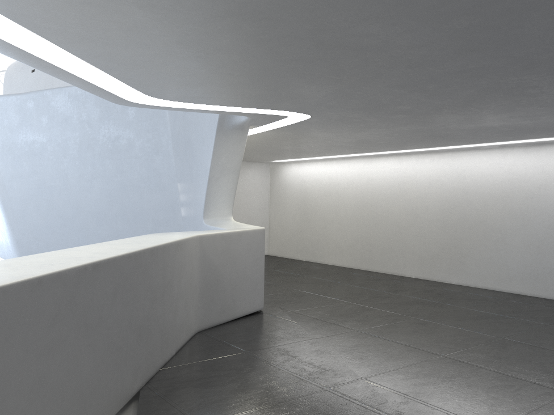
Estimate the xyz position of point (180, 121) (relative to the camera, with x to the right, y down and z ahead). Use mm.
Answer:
(-2541, -2272, 13224)

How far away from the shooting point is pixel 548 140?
11.9 meters

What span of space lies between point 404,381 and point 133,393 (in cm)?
335

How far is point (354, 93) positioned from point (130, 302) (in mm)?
4335

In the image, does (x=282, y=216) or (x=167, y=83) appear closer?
(x=167, y=83)

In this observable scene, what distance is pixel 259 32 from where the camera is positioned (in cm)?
464

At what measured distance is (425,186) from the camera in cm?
1520

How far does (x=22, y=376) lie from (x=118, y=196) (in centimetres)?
1194

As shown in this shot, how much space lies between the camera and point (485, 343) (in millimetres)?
8286

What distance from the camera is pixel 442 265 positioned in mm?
14726

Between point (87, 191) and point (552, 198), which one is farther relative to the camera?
point (87, 191)

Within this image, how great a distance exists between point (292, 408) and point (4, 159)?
15.7m

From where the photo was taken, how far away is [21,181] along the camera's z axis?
669 inches

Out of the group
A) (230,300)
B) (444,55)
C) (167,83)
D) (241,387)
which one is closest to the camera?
(444,55)

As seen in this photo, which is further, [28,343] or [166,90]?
[166,90]

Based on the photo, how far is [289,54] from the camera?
5.38 meters

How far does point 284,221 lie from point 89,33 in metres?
16.0

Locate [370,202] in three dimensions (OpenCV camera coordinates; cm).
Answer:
(312, -16, 1685)

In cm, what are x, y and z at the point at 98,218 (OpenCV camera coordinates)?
(-549, 34, 1546)

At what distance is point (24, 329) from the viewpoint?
3.62 m

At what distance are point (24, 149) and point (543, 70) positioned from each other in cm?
1596

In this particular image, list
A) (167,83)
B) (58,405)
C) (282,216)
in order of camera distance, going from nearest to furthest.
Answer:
(58,405) < (167,83) < (282,216)

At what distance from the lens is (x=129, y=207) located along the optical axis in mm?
14897
